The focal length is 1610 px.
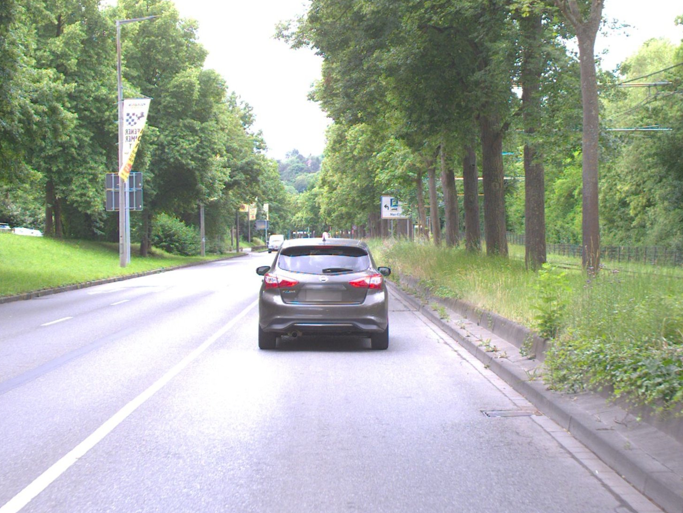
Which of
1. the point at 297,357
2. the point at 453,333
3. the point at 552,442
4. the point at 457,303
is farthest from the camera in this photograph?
the point at 457,303

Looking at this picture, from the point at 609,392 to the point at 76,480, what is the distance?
5.21m

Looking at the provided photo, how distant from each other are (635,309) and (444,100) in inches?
1274

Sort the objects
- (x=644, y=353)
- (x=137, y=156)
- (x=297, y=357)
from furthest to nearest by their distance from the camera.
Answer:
1. (x=137, y=156)
2. (x=297, y=357)
3. (x=644, y=353)

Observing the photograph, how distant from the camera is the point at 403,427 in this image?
41.9 feet

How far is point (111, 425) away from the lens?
12.8 m

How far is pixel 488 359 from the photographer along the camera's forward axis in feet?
65.0

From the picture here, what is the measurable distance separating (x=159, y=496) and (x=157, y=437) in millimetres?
2738

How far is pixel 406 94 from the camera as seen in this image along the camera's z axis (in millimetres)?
45739

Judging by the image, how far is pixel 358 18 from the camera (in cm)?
3505

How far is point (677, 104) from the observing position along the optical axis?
79.7 meters

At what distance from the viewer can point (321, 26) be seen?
4159 centimetres

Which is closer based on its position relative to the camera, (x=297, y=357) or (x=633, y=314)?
(x=633, y=314)

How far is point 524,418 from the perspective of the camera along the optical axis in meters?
13.5

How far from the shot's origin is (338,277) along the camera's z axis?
68.0 feet

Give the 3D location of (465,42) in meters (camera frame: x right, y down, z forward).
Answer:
(3.17, -5.47, 41.33)

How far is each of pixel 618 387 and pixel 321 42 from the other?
3073 cm

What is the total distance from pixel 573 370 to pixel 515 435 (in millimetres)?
3571

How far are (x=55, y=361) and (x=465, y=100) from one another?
28.3 metres

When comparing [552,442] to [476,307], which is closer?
[552,442]

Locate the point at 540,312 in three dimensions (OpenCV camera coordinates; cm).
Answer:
(259, 72, 2092)

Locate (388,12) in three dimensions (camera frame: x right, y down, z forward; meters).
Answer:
(0.98, -5.11, 34.01)

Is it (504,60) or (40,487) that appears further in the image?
(504,60)
